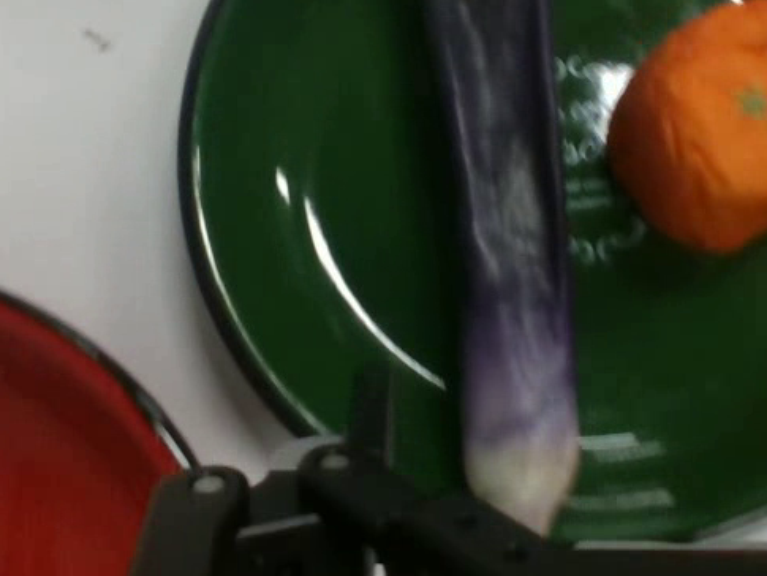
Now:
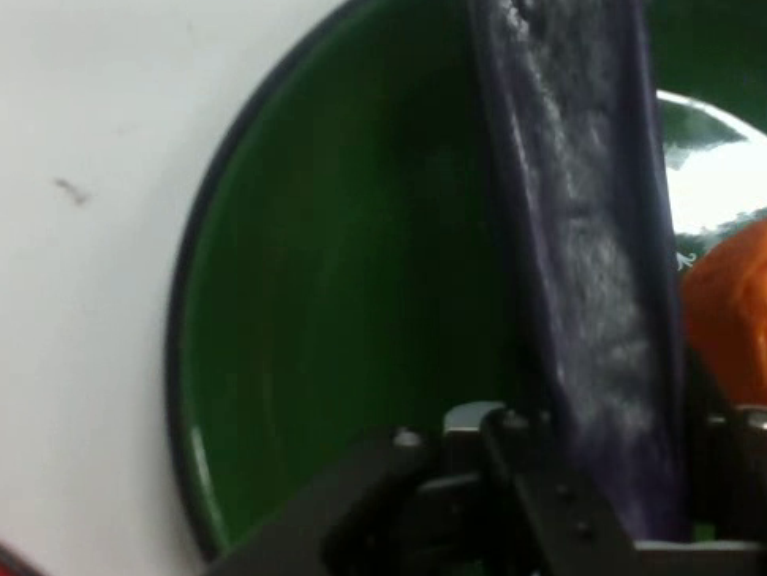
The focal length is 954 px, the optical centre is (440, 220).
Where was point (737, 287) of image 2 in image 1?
[649, 83]
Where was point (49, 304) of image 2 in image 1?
[83, 136]
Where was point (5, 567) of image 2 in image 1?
[58, 330]
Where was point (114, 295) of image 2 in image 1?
[136, 126]
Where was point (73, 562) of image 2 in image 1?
[116, 341]
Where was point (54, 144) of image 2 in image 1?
[77, 1]
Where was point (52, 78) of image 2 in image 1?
out of view
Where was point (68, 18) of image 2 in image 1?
out of view
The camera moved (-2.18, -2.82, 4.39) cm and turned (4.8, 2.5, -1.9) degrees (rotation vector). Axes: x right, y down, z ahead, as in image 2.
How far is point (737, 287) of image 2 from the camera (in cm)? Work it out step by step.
Same point in image 1: (649, 83)
Lens distortion: small
Without the rotation = (649, 83) rotated by (-4.8, -2.5, 1.9) degrees = (607, 171)
Disparity in x = 607 - 737 = -130 px
Pixels from centre = 607 - 440 = 167 px
Depth = (focal length * move right - pixels from centre * move ahead) / disparity = (954 * (-2.18) - 167 * 4.39) / (-130) = (-2079.72 - 733.13) / (-130) = -2812.85 / (-130) = 21.6 cm
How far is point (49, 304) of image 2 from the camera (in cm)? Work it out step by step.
Same point in image 1: (83, 136)
Lens distortion: small
Without the rotation = (83, 136) rotated by (-4.8, -2.5, 1.9) degrees = (38, 203)
Disparity in y = 203 - 304 = -101 px
Pixels from centre = 203 - 220 = -17 px
Depth = (focal length * move down - pixels from centre * move ahead) / disparity = (954 * (-2.82) - (-17) * 4.39) / (-101) = (-2690.28 - (-74.63)) / (-101) = -2615.65 / (-101) = 25.9 cm
